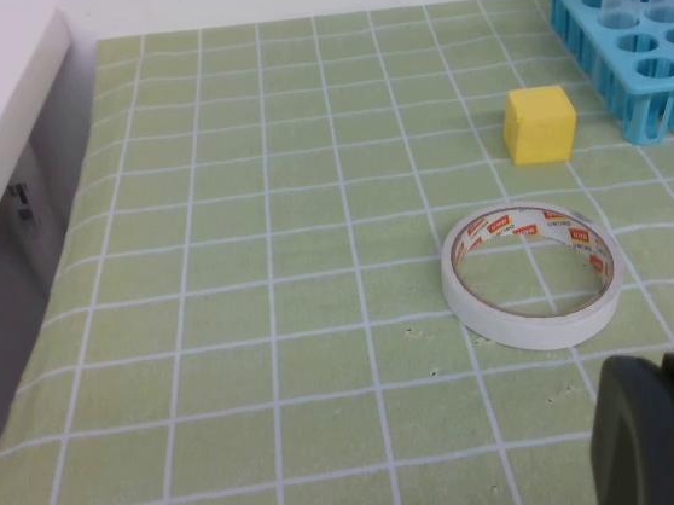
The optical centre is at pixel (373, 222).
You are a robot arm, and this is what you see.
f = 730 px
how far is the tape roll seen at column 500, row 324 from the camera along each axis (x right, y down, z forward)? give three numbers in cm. (6.3, 5.1, 36.5)
